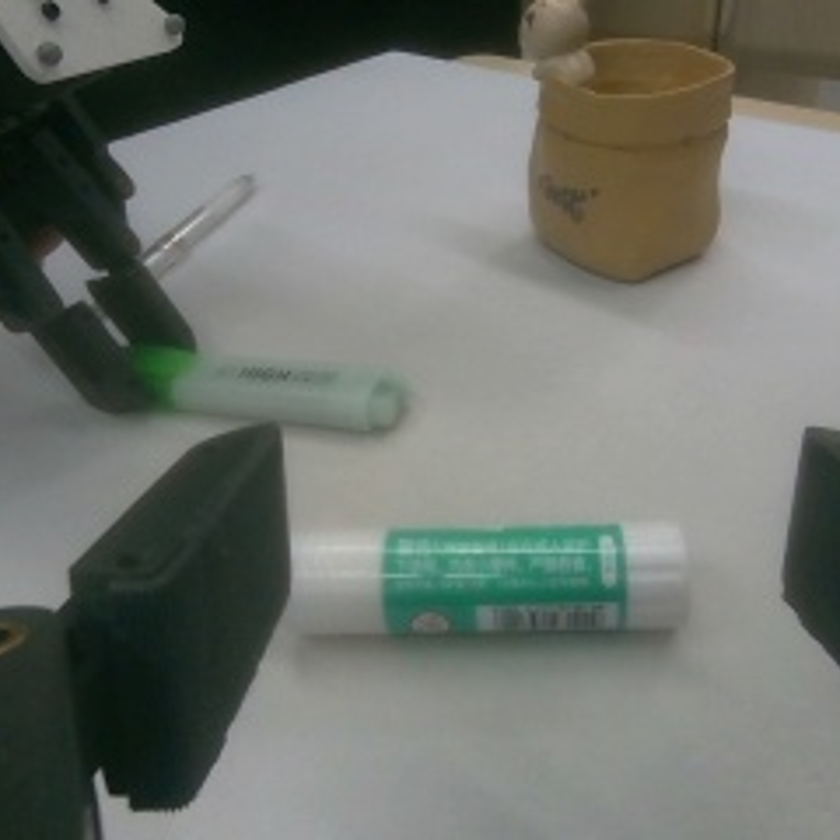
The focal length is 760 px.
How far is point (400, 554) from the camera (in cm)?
18.1
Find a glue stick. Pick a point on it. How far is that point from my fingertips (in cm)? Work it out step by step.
Where the fingertips would meet: pixel (527, 478), depth ≈ 11.2 cm
Glue stick: pixel (491, 579), depth ≈ 17.8 cm
Forward = object depth − fingertip depth = 17.8 − 11.2 = 6.6 cm
Right of the fingertips ≈ -0.3 cm
Down from the fingertips ≈ 2.8 cm
Straight-line distance = √(forward² + right² + down²) = √(6.6² + (-0.3)² + 2.8²) = 7.2 cm
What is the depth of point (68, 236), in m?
0.27
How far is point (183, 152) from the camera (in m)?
0.49
